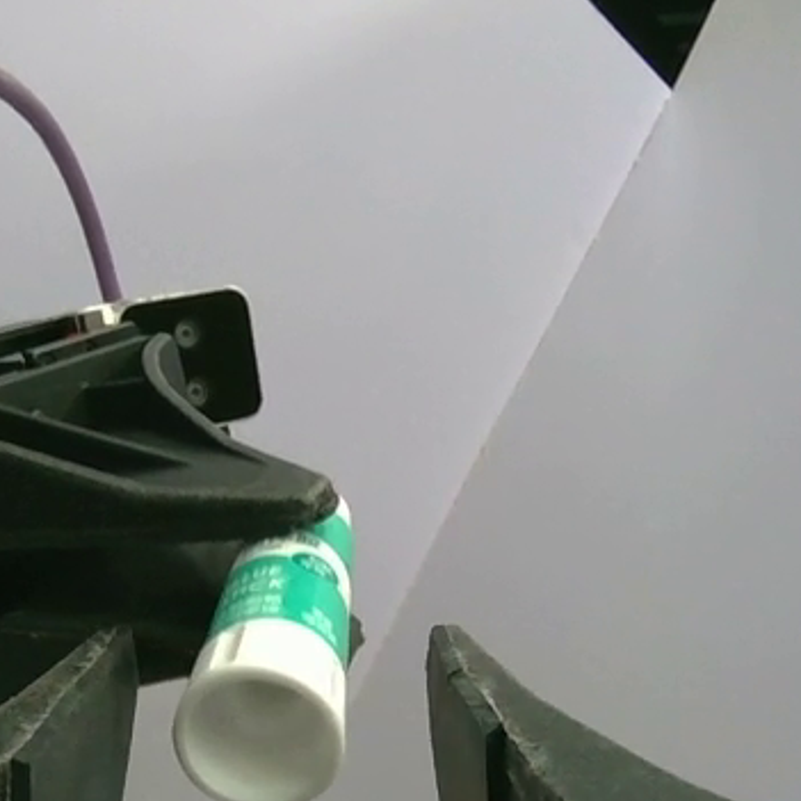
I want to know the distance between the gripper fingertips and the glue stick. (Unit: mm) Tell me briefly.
From the fingertips, the distance to the glue stick comes to 48 mm.
